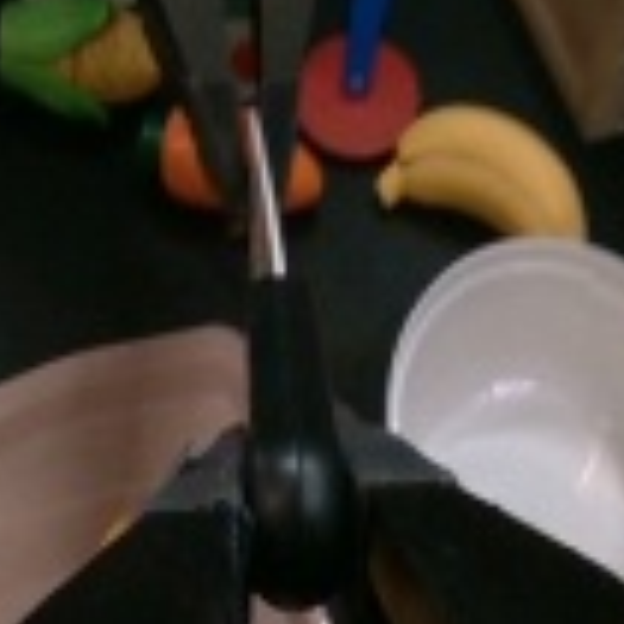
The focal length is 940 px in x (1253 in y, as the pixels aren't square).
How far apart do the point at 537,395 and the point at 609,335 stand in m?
0.03

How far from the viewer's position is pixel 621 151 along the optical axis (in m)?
0.43

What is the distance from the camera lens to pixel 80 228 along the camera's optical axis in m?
0.42

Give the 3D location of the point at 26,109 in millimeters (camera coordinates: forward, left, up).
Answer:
(454, 141, 75)

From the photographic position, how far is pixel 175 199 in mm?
426

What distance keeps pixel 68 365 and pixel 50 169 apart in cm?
9.7

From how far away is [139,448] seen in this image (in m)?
0.37

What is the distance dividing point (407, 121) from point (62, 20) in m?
0.16

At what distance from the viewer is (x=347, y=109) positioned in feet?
1.41

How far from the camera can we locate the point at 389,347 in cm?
38.6

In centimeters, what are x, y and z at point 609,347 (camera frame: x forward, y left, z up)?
(34.6, -10.6, -1.0)

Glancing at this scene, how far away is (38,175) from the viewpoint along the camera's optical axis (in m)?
0.44

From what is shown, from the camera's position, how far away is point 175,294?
403 mm

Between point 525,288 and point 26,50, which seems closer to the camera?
point 525,288

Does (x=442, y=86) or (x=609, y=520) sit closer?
(x=609, y=520)

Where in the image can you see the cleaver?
[270, 222]

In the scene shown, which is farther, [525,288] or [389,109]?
[389,109]

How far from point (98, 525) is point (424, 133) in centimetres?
18.2
